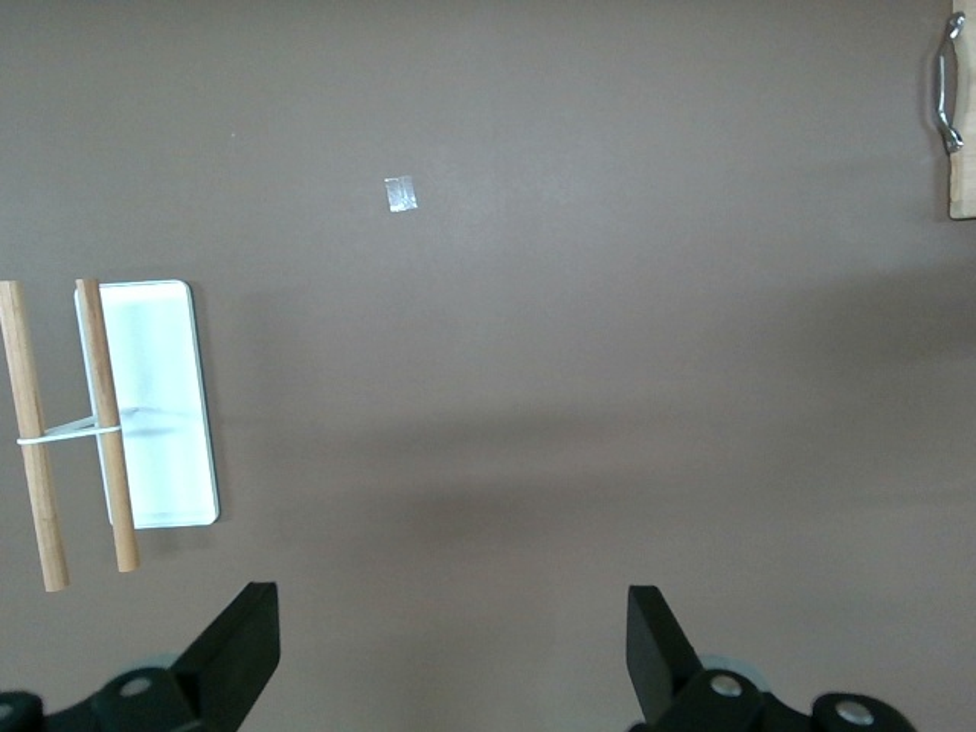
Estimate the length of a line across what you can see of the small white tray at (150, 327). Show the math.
True size ≈ 24.0 cm
Edges: (143, 282), (180, 525)
Apparent size = √((180 - 143)² + (525 - 282)²) = 246 px
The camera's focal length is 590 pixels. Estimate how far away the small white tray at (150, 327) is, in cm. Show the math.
Depth = focal length · true size / apparent size = 590 · 24.0 / 246 = 57.6 cm
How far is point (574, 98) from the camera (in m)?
0.535
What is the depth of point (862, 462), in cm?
58.1
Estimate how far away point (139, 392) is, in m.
0.569
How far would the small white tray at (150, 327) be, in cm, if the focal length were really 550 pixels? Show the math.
Depth = focal length · true size / apparent size = 550 · 24.0 / 246 = 53.7 cm
